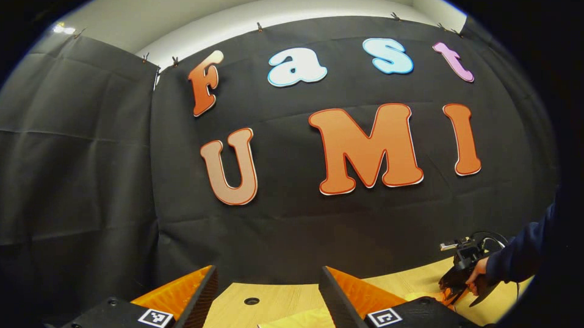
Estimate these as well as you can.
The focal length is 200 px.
Of the two, the spot at (284, 62) and the spot at (424, 189), which is closest to the camera?
The spot at (424, 189)
So how far is the spot at (284, 62) from the spot at (424, 189)? Report lengths in millimeters.
826 millimeters
How far does the spot at (185, 243) sit from the spot at (388, 242)? Report lengths in millimeters.
896 millimeters
For the log: distance between the spot at (228, 64) and the spot at (292, 57)? Report lengths in millimeters.
341 millimeters
I need to know if the spot at (292, 57) is closer than 500 millimeters to the camera. (Y/N)
N
quick q: the spot at (318, 182) under 1100 millimeters from the cam? (Y/N)
Y
Please compare the spot at (388, 242) and the spot at (185, 243) and say which is nearer to the camera.
The spot at (388, 242)
Please tell me the depth of the spot at (228, 64) as seen from the camera. Report lengths in millimeters.
867 millimeters
